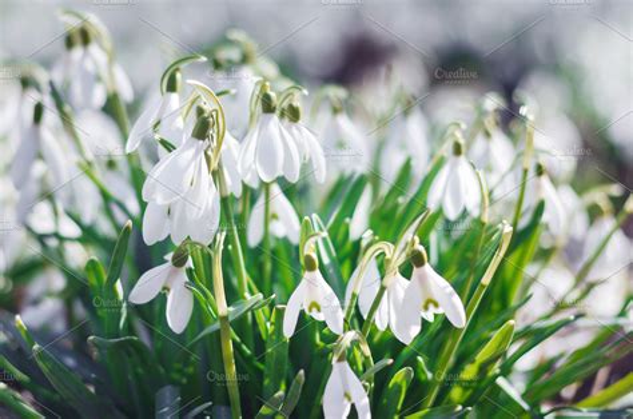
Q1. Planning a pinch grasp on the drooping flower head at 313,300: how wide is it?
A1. 0.022 metres

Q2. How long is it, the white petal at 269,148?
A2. 0.023 metres

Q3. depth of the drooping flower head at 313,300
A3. 0.428 metres

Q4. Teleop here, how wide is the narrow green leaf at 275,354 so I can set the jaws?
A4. 0.008 metres

